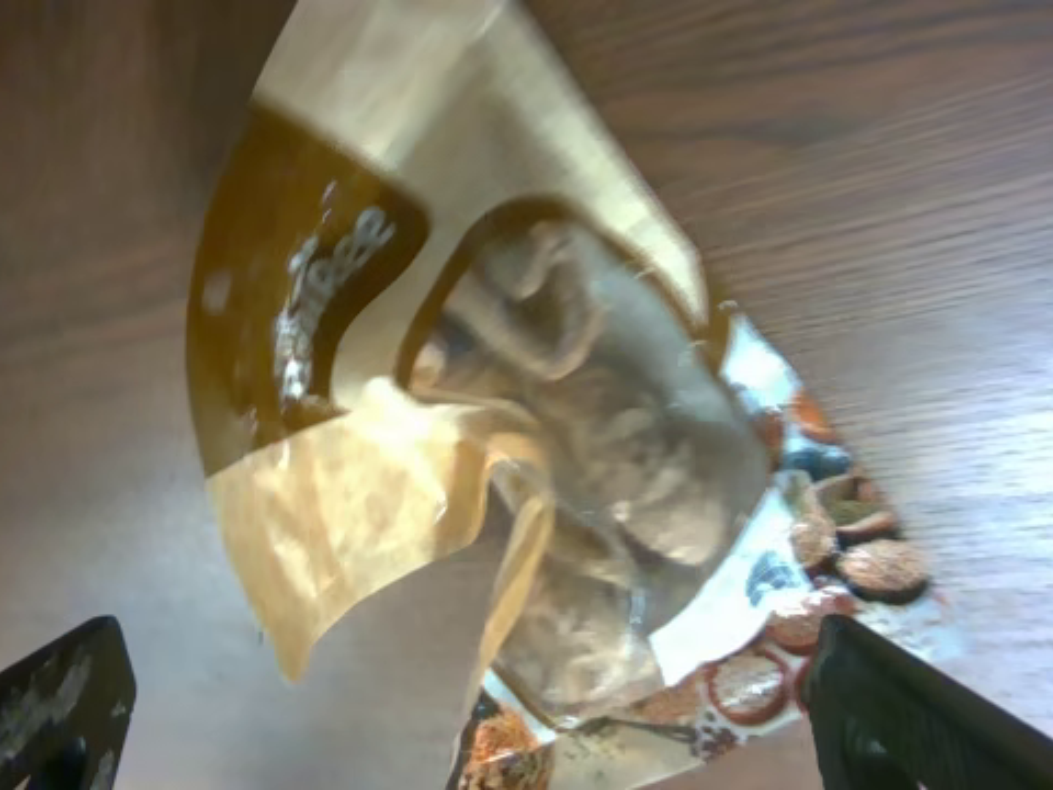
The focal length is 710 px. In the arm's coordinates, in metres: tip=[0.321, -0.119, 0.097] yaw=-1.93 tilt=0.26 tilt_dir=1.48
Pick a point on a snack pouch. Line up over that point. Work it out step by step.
Snack pouch: pixel (472, 347)
Spot straight below the gripper: (562, 401)
Error right in the picture ≈ -0.020 m
Error up in the picture ≈ 0.011 m
Picture right, in the arm's axes = (cos(yaw), sin(yaw)) = (cos(-1.93), sin(-1.93)) = (-0.352, -0.936)
Picture up, in the arm's axes = (-sin(yaw), cos(yaw)) = (0.936, -0.352)
Move = error right × picture right + error up × picture up = -0.020 × (-0.352, -0.936) + 0.011 × (0.936, -0.352) = (0.017, 0.015) m
New position = tip + move = (0.321, -0.119) + (0.017, 0.015) = (0.338, -0.104) m
Distance to move = √(0.017² + 0.015²) = 0.023 m
Lined up already (within 0.02 m)? 0.023 ≥ 0.02, so no
